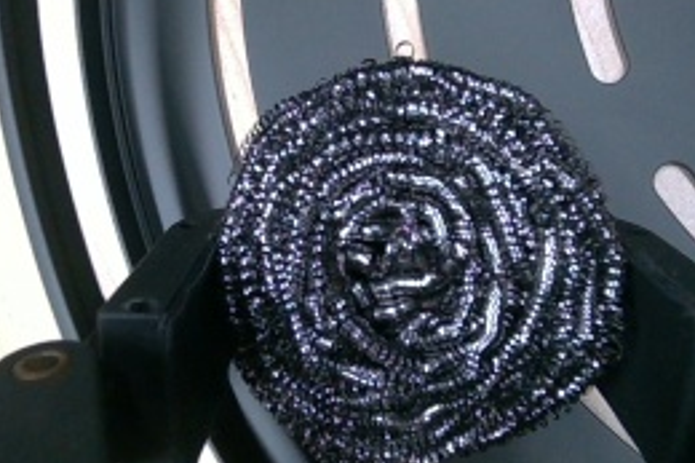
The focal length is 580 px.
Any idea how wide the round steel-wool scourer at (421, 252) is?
4.6 centimeters
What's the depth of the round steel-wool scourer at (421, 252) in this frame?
6.4 centimeters
